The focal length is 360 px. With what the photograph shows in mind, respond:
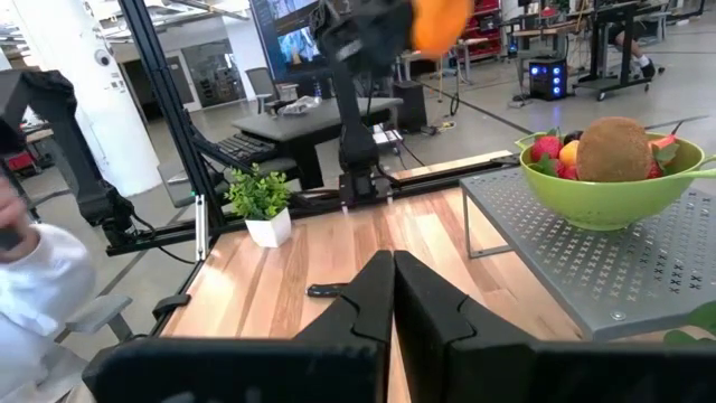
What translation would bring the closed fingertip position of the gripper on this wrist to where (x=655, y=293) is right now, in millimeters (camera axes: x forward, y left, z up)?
(173, -222, -53)

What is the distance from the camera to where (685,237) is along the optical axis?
0.335 m

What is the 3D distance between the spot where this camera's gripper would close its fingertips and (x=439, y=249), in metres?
0.556

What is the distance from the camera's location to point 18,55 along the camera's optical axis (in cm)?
338.3

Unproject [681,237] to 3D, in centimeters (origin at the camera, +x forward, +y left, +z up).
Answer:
(33.6, -30.1, -3.3)

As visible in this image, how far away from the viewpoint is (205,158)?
836 millimetres

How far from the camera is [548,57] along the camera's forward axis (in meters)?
4.746

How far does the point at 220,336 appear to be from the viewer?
542 millimetres

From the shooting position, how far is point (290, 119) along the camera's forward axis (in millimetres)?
1320

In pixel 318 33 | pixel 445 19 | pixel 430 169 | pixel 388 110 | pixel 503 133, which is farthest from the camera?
pixel 503 133

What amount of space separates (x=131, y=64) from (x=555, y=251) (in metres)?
5.352

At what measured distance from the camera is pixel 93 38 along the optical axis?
11.200 ft

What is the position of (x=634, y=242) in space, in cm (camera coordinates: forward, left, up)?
(34.3, -26.3, -3.8)

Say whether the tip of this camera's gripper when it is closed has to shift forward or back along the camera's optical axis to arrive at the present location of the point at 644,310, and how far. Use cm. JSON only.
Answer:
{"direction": "forward", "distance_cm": 16.1}

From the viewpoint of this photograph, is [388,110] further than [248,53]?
No

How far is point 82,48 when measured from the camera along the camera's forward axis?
338.3 centimetres

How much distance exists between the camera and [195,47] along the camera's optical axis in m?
4.428

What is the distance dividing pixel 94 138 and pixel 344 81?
3.825m

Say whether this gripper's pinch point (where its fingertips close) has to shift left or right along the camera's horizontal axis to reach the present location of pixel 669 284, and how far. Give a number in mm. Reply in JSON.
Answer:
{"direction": "right", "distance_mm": 238}

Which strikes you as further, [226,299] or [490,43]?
[490,43]

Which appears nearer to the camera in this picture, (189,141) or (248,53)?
(189,141)

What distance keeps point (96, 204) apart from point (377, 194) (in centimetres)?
62.5

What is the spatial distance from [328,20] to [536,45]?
532.2 centimetres

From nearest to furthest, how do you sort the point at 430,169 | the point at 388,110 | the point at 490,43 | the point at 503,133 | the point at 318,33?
the point at 318,33 → the point at 430,169 → the point at 388,110 → the point at 503,133 → the point at 490,43

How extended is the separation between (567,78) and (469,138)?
6.637 feet

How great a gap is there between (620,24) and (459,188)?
486.7cm

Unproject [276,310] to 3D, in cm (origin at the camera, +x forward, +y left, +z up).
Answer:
(57.2, 12.9, -17.0)
